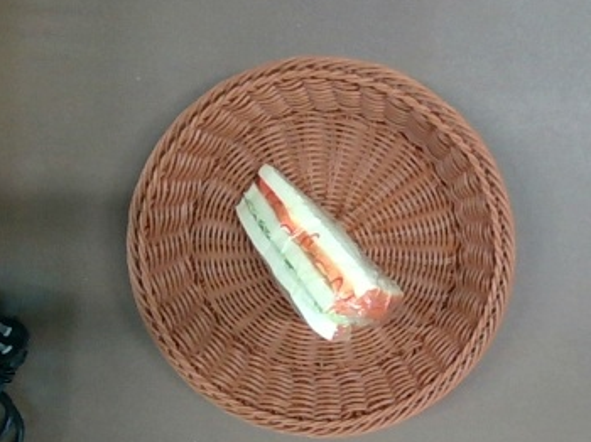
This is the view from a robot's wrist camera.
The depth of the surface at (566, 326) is fifty-four centimetres.
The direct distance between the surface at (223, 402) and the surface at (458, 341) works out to nineteen centimetres.
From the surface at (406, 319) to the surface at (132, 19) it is thirty-two centimetres.
